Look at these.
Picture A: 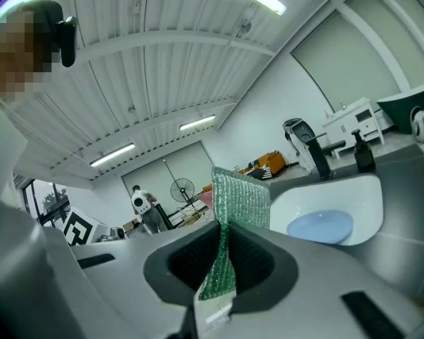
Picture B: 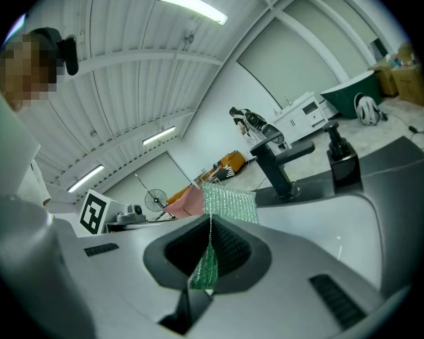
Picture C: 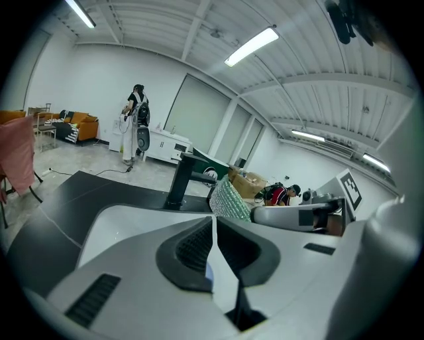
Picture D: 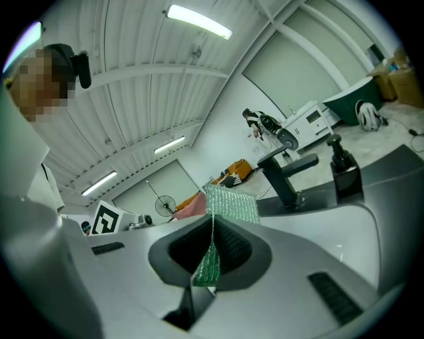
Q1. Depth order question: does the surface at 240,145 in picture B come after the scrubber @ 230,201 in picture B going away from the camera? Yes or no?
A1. Yes.

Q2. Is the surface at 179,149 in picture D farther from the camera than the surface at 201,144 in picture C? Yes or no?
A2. Yes.

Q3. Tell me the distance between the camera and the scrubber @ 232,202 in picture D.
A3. Approximately 0.13 m.

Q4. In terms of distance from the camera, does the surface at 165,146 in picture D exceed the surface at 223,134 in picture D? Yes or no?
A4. No.

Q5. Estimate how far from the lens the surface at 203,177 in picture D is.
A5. Approximately 4.72 m.

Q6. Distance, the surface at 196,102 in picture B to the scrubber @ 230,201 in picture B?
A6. Approximately 3.70 m.

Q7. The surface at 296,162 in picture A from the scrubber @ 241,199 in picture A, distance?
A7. Approximately 3.59 m.

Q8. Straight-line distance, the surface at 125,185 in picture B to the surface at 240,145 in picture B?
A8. Approximately 4.40 m.

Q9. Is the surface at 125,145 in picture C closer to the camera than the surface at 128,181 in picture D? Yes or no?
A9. Yes.

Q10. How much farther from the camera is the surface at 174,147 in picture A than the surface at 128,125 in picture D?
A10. 2.79 m.

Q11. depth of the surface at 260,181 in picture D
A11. Approximately 2.33 m.

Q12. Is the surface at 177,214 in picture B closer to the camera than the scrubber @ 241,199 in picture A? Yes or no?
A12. No.

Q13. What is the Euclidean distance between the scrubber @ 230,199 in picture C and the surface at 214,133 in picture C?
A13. Approximately 3.20 m.

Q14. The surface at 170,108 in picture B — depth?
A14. Approximately 2.55 m.

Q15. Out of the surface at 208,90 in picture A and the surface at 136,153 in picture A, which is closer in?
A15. The surface at 208,90 in picture A.

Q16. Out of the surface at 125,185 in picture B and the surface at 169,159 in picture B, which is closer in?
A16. The surface at 125,185 in picture B.

